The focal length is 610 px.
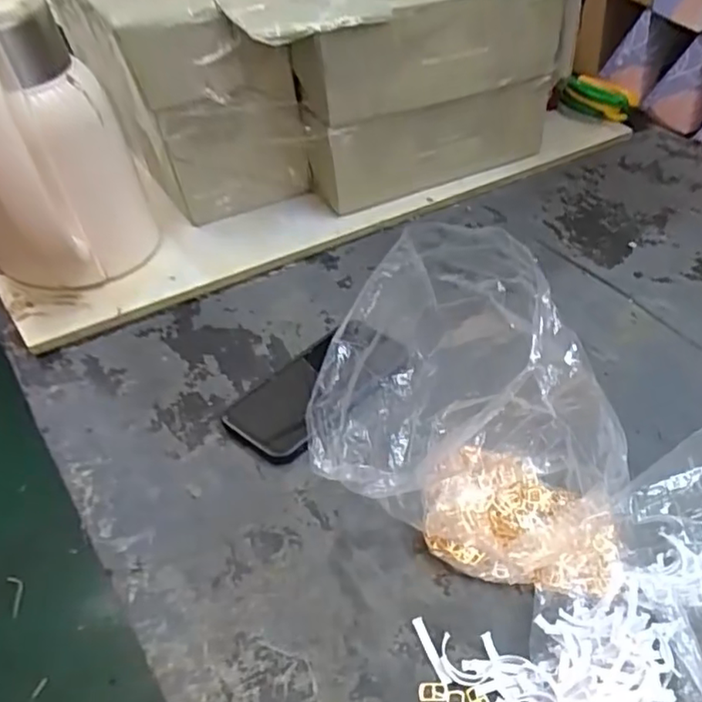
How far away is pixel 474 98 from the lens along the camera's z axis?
2.427 feet

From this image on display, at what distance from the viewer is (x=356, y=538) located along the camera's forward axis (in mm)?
457

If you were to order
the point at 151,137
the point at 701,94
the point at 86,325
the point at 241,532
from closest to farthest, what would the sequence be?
the point at 241,532
the point at 86,325
the point at 151,137
the point at 701,94

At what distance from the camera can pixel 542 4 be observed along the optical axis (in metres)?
0.680

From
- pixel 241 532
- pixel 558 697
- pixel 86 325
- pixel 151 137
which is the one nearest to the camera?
pixel 558 697

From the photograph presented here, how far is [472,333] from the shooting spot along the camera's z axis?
1.225 feet

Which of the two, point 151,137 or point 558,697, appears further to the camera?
point 151,137

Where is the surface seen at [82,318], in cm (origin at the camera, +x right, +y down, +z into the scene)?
(-24.3, -2.2, 65.4)

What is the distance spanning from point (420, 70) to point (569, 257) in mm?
249

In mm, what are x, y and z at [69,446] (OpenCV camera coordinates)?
(-224, 86, 554)

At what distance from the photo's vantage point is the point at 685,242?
682 millimetres

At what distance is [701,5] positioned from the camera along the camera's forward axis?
763 millimetres

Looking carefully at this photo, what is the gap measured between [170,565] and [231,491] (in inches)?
2.84

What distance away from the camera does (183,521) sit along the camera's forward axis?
0.485 m

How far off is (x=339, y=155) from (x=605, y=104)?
434mm

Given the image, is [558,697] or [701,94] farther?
[701,94]

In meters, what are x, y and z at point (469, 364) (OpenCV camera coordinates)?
(0.079, 0.010, 0.395)

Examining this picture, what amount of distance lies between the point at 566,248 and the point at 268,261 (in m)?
0.333

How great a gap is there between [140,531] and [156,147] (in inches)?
17.11

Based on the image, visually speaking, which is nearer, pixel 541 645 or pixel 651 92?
pixel 541 645

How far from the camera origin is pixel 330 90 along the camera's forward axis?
66.5 cm

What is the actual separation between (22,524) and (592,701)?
1300 millimetres

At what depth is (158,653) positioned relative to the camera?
16.14 inches
